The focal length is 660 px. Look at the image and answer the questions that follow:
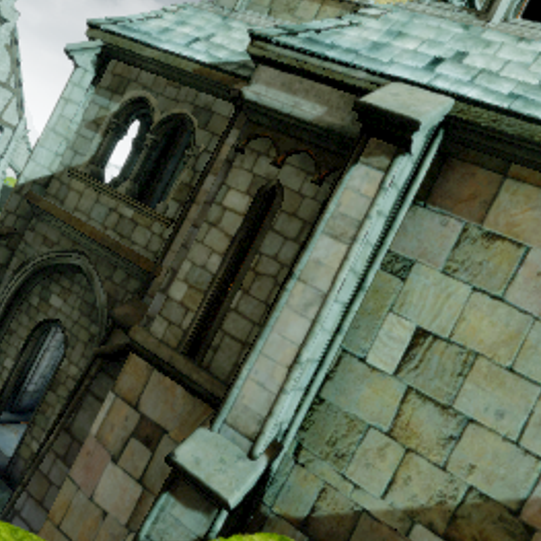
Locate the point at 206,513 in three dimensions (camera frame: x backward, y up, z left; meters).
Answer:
(-7.04, -2.44, 0.71)

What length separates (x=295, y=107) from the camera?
27.2 feet

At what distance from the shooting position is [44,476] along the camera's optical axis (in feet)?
31.2

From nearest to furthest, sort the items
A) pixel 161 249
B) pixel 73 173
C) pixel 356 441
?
pixel 356 441 < pixel 161 249 < pixel 73 173

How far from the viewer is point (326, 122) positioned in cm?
814

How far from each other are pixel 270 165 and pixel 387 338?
2572mm

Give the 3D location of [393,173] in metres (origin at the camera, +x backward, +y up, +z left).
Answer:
(-7.24, 1.06, -1.26)

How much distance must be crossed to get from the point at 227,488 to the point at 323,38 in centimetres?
553

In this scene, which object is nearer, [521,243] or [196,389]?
[521,243]

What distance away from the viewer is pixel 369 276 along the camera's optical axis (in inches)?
303

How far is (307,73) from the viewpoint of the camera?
825 centimetres

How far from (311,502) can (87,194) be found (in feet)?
23.0

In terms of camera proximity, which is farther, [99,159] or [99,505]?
[99,159]

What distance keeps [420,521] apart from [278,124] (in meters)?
4.76

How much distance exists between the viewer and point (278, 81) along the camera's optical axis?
27.8 ft

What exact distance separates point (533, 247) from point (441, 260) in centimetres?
90

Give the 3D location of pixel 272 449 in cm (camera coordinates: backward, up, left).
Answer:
(-744, -187, 4)

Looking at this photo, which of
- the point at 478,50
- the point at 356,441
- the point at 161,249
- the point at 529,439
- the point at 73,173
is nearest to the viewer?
the point at 529,439

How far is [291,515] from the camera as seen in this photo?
308 inches

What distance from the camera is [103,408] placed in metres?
8.79

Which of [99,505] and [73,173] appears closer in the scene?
[99,505]

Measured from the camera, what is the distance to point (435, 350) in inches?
299

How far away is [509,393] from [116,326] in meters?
6.03
